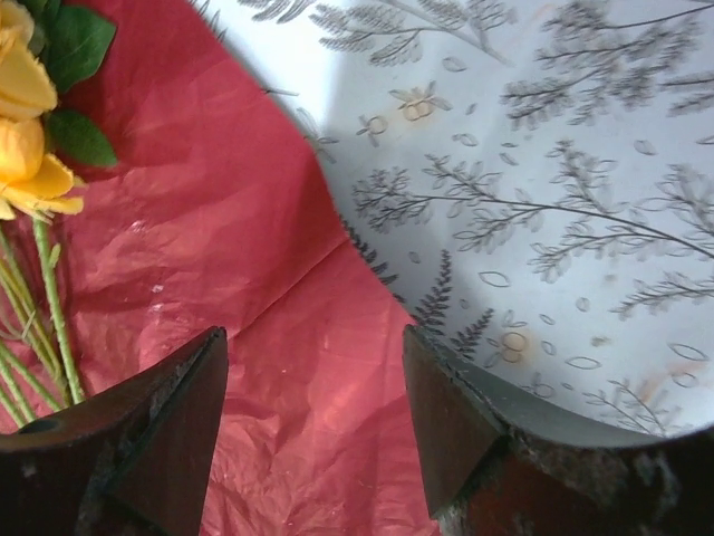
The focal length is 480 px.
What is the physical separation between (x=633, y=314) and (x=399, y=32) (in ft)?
0.398

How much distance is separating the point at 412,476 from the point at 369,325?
0.075m

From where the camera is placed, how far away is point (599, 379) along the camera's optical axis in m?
0.184

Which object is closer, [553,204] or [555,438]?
[555,438]

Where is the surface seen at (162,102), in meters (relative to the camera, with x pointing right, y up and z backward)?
(-0.074, 0.063, -0.178)

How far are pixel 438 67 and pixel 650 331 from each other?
11.4 centimetres

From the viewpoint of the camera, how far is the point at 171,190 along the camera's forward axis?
0.195m

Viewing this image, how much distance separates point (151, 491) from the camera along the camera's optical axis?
7.9 cm

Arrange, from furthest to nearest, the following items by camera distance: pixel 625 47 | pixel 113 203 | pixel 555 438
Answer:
pixel 113 203 → pixel 625 47 → pixel 555 438

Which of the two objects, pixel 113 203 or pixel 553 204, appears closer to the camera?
pixel 553 204

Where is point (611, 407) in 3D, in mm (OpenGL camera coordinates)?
(95, -52, -188)

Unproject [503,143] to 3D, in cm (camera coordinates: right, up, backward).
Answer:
(4.7, 4.0, -15.9)

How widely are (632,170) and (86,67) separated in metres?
0.197

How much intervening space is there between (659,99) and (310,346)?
14.8 centimetres

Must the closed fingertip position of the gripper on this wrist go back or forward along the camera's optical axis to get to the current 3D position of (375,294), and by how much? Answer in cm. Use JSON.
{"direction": "forward", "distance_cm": 4.5}

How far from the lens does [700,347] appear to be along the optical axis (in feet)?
0.555

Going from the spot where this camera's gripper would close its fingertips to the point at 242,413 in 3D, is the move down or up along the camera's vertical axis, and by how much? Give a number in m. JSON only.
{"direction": "down", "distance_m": 0.050}

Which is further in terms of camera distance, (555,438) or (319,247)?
(319,247)

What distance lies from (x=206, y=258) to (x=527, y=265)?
0.129 metres

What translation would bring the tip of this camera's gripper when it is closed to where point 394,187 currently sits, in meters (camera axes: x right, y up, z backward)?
(0.026, 0.049, -0.026)

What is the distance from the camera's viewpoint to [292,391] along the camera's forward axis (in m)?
0.216

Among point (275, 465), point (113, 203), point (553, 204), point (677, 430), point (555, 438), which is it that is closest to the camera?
point (555, 438)

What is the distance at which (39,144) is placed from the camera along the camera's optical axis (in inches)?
6.54

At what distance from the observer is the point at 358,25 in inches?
6.12

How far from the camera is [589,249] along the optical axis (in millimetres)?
165

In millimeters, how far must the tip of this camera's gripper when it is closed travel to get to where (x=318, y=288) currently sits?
48

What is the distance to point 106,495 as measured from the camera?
0.062 m
